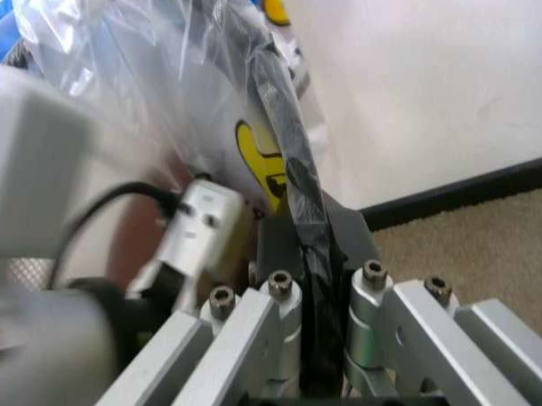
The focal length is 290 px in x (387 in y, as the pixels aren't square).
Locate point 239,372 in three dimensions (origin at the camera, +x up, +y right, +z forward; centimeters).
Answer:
(-2.7, -0.7, 6.1)

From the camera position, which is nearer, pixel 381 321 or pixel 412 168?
pixel 381 321

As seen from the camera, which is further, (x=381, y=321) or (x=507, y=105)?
(x=507, y=105)

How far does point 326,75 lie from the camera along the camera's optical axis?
1.336 ft

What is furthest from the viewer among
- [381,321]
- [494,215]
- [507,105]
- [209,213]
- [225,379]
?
[494,215]

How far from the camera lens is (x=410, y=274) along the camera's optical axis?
1.639 ft

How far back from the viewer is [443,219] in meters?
0.53

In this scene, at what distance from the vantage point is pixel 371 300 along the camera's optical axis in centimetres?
8.3

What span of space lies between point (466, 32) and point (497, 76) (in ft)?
0.26

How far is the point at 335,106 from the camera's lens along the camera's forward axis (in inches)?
16.99

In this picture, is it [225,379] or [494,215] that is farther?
[494,215]

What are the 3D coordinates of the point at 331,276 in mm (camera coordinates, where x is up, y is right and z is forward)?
(-19, 20, 97)

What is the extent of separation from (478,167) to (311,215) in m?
0.51

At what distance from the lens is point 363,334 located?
0.09 m

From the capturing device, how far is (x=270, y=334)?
0.249 ft

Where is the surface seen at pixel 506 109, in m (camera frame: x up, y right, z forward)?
(0.104, 0.349, 0.420)

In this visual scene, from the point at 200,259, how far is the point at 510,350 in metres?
0.14

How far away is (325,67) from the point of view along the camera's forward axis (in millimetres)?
400

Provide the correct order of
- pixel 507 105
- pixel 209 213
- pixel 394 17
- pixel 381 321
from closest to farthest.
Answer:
pixel 381 321
pixel 209 213
pixel 394 17
pixel 507 105

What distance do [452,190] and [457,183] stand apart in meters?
0.01

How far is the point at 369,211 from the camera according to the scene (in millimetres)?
545

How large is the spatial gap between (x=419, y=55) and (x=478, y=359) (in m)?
0.40

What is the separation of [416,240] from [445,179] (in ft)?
0.32
